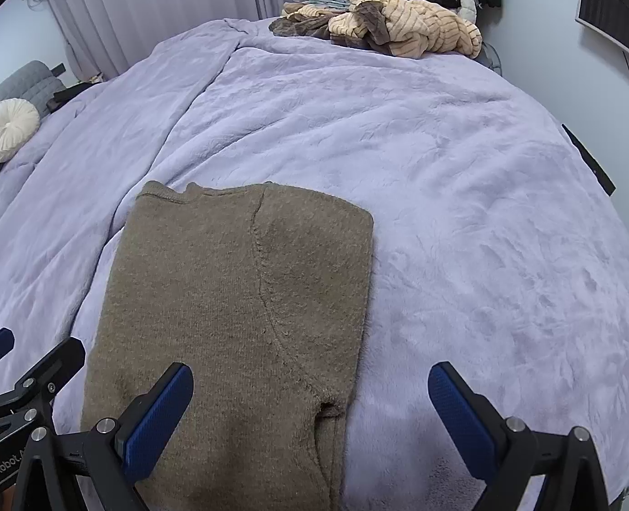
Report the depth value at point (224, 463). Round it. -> 12 cm
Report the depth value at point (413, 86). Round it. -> 38 cm
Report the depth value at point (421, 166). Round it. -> 30 cm
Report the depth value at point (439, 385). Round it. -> 9 cm
